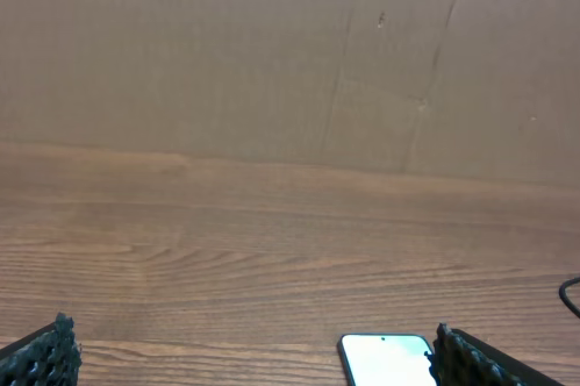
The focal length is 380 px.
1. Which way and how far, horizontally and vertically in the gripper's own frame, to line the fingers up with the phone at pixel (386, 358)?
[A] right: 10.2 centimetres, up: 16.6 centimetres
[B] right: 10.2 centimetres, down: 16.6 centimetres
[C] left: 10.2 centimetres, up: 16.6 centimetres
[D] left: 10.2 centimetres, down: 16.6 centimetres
[B] right: 10.2 centimetres, down: 16.6 centimetres
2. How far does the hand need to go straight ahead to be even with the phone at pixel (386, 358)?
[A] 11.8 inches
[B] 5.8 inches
[B] 5.8 inches
